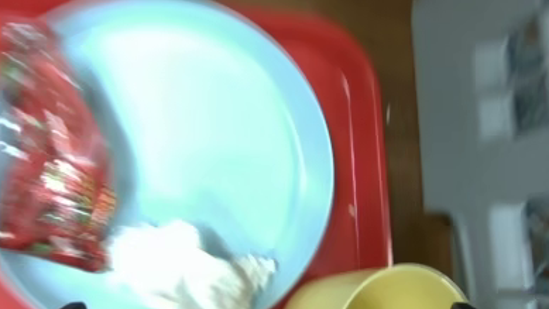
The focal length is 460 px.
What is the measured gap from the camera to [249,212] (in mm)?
263

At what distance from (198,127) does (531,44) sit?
0.613 ft

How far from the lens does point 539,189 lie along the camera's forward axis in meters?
0.23

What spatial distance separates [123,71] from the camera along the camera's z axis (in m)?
0.26

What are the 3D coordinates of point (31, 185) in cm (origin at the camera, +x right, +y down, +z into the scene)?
(-11.8, 1.5, 22.0)

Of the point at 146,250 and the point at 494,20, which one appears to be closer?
the point at 146,250

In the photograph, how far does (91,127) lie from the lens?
0.725ft

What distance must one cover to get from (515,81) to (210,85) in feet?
0.56

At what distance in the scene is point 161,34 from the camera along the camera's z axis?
0.26 meters

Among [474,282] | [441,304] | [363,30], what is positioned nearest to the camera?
[441,304]

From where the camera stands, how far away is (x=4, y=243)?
0.20 meters

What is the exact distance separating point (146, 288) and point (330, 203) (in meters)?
0.11

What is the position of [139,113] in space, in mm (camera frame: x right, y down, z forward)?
(-76, -23, 255)

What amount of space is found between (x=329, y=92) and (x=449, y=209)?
105 mm

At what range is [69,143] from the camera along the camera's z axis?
22.2 cm

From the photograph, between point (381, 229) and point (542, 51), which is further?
point (381, 229)

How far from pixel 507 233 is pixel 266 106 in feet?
0.50

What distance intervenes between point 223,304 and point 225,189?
2.67 inches

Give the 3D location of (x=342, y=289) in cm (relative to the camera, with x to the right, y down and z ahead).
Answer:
(2.9, 5.9, 19.8)

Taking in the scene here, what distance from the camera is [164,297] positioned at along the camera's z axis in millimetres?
215

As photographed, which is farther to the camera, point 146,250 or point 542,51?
point 542,51

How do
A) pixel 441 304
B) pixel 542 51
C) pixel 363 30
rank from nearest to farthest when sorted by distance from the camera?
pixel 441 304, pixel 542 51, pixel 363 30

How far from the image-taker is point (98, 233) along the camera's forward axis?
22.1 centimetres
